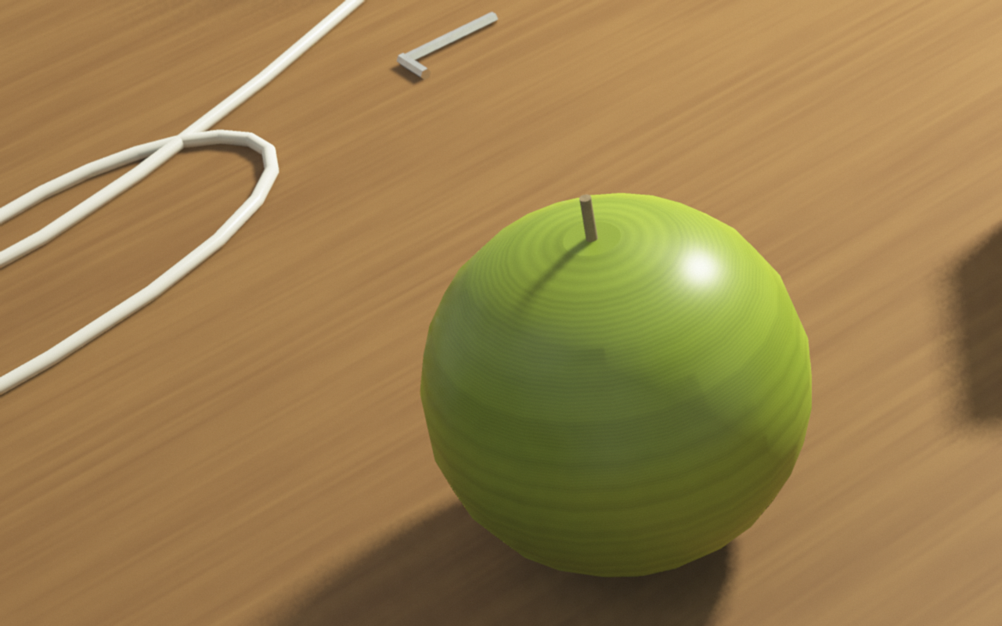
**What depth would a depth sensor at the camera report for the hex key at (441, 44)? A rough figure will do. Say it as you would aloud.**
Seventy-three centimetres

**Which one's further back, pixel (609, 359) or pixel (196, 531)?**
Pixel (196, 531)

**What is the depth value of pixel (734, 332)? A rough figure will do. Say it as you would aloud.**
Forty-nine centimetres

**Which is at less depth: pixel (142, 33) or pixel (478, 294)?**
Pixel (478, 294)

